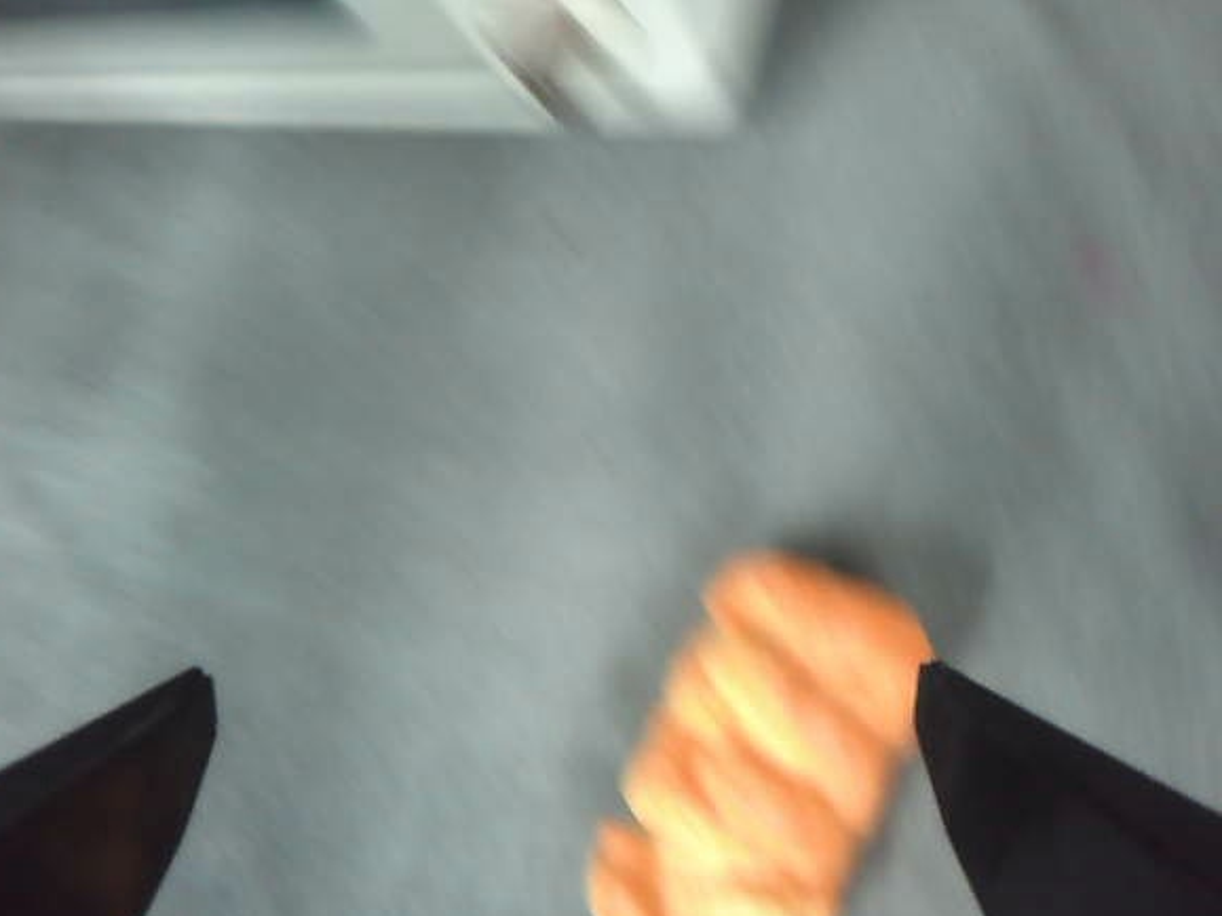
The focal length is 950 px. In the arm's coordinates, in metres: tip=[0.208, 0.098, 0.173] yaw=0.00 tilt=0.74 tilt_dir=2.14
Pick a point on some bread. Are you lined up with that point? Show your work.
Bread: at (769, 756)
Where the gripper would land if it went straight down: (784, 700)
Gap right in the picture ≈ -0.005 m
Gap up in the picture ≈ -0.013 m
Picture right, in the arm's axes = (cos(yaw), sin(yaw)) = (cos(0.00), sin(0.00)) = (1.000, 0.000)
Picture up, in the arm's axes = (-sin(yaw), cos(yaw)) = (0.000, 1.000)
Move = gap right * picture right + gap up * picture up = -0.005 * (1.000, 0.000) + (-0.013) * (0.000, 1.000) = (-0.005, -0.013) m
Target = tip + move = (0.208, 0.098) + (-0.005, -0.013) = (0.203, 0.085) m
Distance to move = sqrt((-0.005)^2 + (-0.013)^2) = 0.014 m
Lined up (within 0.02 m)? 0.014 < 0.02, so yes
